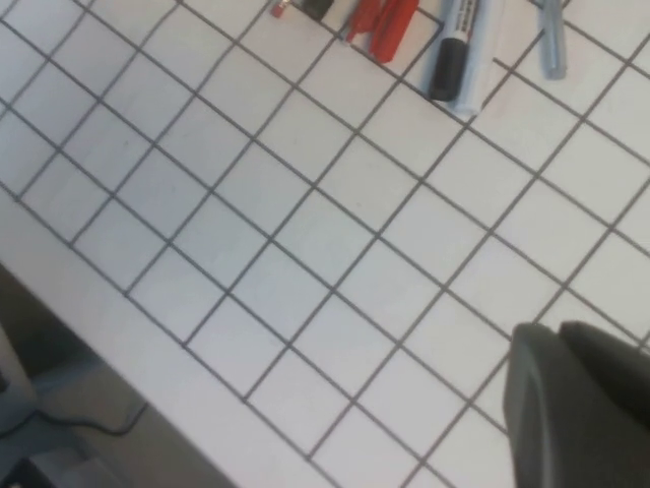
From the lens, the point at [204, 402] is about 0.353 m away.
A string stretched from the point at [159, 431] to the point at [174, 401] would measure 0.032 m.
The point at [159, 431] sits 0.374 m from the camera.
